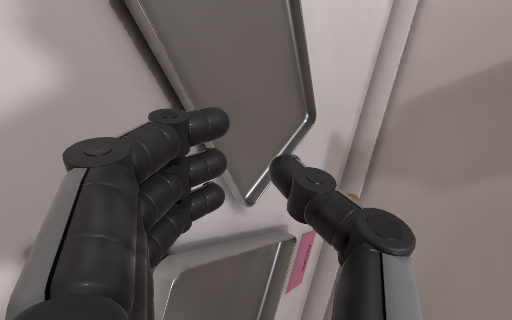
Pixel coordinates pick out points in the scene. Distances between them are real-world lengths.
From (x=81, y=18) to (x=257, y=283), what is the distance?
1.258ft

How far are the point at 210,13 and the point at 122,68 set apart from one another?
0.288 feet

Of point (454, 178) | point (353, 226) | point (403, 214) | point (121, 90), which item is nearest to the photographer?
point (353, 226)

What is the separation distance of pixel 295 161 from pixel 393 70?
0.570 metres

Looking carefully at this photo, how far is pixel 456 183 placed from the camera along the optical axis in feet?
1.624

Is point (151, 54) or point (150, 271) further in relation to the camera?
point (151, 54)

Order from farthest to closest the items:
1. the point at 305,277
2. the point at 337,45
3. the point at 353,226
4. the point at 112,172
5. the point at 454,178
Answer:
the point at 305,277 → the point at 454,178 → the point at 337,45 → the point at 353,226 → the point at 112,172

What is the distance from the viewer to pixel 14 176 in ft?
0.445

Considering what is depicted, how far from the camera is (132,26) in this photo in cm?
16.3

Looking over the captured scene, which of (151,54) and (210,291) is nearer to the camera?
(151,54)

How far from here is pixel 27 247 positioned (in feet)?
0.486

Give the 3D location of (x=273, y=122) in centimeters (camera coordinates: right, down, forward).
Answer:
(2.2, -4.7, 31.5)

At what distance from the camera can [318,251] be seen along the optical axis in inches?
23.99

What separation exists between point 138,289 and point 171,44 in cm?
17.1

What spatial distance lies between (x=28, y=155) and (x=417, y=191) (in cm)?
61.5

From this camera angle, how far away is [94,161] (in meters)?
0.068

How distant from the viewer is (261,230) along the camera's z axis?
1.191 ft

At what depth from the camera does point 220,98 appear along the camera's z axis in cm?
23.5

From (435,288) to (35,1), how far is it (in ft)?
2.246

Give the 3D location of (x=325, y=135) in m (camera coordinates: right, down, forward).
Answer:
(0.129, -0.045, 0.463)

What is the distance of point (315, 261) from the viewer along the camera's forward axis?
2.003 ft

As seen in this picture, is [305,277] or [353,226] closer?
[353,226]

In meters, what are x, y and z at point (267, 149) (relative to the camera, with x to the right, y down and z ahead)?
(0.015, -0.013, 0.319)
